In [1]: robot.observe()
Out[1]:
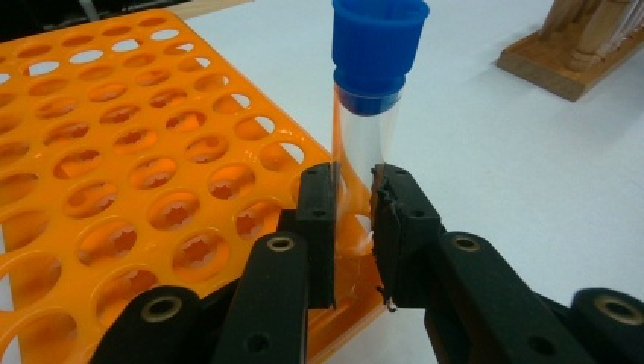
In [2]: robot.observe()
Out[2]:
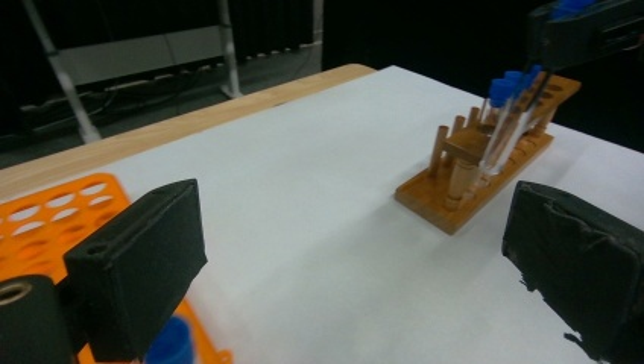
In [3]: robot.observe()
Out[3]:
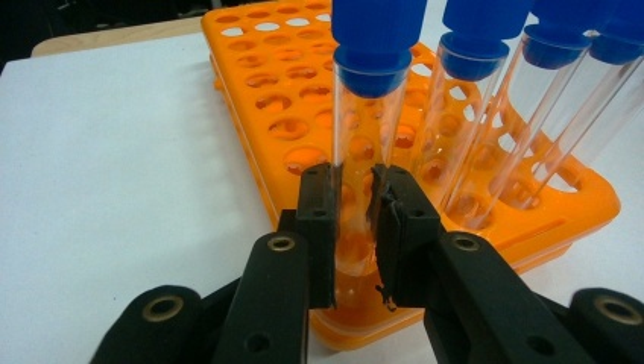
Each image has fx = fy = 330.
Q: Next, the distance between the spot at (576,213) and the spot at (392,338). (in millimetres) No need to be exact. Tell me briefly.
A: About 83 mm, straight-line.
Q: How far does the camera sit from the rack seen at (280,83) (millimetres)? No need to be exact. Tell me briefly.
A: Roughly 176 mm from the viewpoint.
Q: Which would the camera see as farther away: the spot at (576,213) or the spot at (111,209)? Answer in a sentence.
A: The spot at (111,209) is the farther one.
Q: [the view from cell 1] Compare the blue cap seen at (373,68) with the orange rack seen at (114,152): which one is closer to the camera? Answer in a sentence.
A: It's the blue cap.
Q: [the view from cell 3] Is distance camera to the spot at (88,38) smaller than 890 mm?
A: Yes
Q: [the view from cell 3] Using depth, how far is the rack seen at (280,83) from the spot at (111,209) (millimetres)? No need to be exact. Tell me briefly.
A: Close to 113 mm.
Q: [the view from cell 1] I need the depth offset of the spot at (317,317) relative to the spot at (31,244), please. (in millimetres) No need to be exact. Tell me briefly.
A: Something like -21 mm.
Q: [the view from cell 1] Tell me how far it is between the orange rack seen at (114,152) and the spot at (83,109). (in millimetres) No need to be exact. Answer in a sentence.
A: They're about 39 mm apart.
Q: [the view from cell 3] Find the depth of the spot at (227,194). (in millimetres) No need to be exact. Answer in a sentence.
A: It's about 185 mm away.
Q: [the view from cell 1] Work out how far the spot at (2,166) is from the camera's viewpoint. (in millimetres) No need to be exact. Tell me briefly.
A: 130 mm.
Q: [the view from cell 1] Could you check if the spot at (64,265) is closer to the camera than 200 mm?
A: Yes
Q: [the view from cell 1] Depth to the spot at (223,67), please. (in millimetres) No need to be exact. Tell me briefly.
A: Maybe 179 mm.
